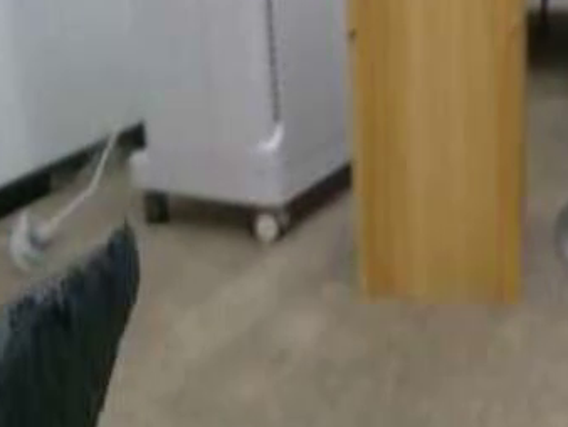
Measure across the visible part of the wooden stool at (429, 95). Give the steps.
True span ~ 23.7 cm
Opposite edges: (352, 96), (525, 94)
Apparent span = sqrt((525 - 352)**2 + (96 - 94)**2) = 173 px
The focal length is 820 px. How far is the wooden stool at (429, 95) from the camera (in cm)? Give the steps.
Depth = focal length * true span / apparent span = 820 * 23.7 / 173 = 112.3 cm
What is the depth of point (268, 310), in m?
1.179
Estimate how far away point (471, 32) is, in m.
1.074
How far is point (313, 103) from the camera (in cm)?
143.9
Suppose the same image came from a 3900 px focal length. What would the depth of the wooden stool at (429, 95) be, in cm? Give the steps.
Depth = focal length * true span / apparent span = 3900 * 23.7 / 173 = 534.3 cm
